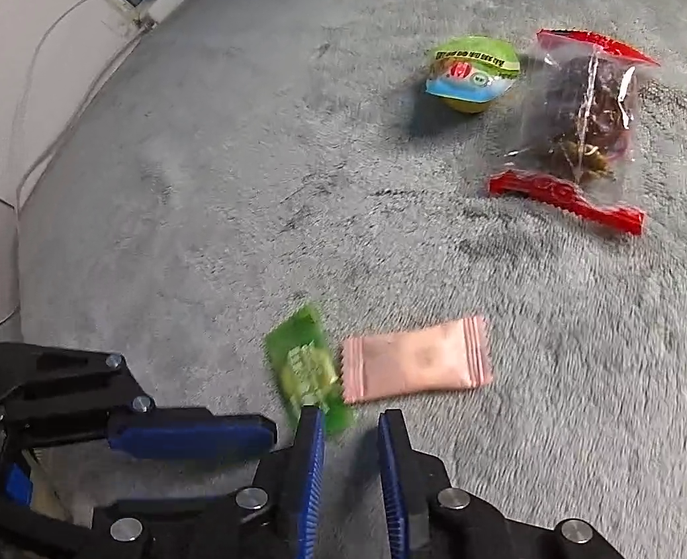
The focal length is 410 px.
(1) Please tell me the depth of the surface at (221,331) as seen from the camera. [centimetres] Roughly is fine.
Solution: 17 cm
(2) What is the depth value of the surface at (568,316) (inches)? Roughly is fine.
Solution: 4 in
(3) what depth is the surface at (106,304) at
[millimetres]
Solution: 227 mm
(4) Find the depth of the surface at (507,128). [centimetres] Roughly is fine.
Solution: 15 cm
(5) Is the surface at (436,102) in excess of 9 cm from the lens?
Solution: Yes
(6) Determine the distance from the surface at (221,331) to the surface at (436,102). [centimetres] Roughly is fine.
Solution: 14 cm
